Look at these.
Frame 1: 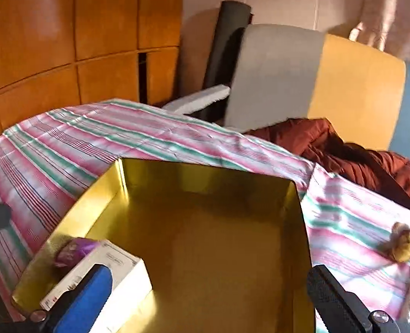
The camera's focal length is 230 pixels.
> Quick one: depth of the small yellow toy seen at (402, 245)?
0.24 meters
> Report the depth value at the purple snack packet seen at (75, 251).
0.21 meters
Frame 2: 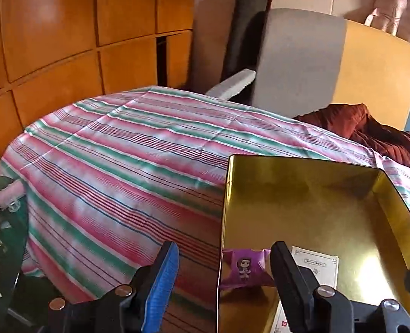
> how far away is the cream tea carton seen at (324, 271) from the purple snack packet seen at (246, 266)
0.08 meters
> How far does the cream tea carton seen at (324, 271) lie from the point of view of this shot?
0.18 meters
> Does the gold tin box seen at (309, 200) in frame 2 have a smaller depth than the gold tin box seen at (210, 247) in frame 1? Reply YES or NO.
NO
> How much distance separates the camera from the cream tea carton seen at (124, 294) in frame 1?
0.17 meters
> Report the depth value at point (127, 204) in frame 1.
0.34 meters
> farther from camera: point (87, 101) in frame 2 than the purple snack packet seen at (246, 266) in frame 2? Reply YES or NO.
YES
